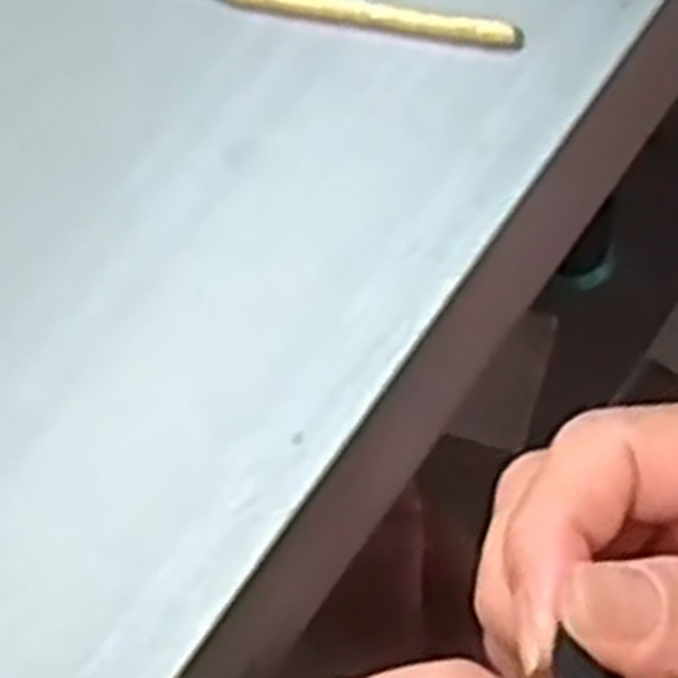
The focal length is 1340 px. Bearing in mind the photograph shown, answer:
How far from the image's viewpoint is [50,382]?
0.47 metres

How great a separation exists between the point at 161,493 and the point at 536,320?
0.60 m

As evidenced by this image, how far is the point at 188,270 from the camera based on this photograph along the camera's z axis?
477 mm

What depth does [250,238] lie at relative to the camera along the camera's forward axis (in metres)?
0.48

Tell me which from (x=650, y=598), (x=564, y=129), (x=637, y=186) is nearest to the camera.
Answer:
(x=650, y=598)

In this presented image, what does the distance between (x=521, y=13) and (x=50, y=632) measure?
0.28 meters

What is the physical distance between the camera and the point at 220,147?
0.49 metres

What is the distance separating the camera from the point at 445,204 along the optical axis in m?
0.48

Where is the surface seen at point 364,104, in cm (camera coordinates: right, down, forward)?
(0.9, -8.6, 49.6)

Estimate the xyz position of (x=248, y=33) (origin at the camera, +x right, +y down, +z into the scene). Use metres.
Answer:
(-0.034, -0.115, 0.511)

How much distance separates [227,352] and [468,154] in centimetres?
11.3

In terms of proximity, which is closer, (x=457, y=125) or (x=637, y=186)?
(x=457, y=125)

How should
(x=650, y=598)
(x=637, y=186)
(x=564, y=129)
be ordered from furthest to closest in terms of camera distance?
(x=637, y=186) → (x=564, y=129) → (x=650, y=598)

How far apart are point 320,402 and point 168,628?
0.297 feet

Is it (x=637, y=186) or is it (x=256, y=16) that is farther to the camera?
(x=637, y=186)

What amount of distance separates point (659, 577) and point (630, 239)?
0.79 metres

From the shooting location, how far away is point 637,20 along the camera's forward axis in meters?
0.49

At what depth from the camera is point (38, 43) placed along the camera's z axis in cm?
51.7

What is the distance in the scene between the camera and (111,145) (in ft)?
1.64

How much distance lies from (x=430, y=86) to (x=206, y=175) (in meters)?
0.09

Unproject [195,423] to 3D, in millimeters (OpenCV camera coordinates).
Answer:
(-49, 29, 458)

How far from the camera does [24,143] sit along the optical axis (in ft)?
1.65
